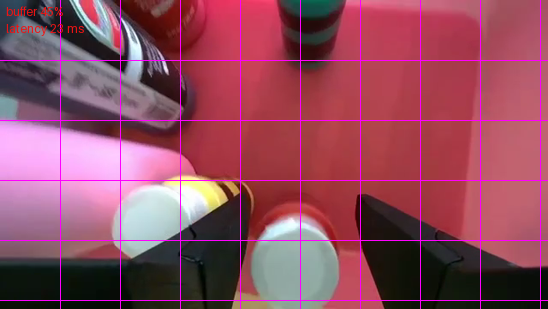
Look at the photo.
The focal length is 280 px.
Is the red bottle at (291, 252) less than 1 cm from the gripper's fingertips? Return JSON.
{"result": false}
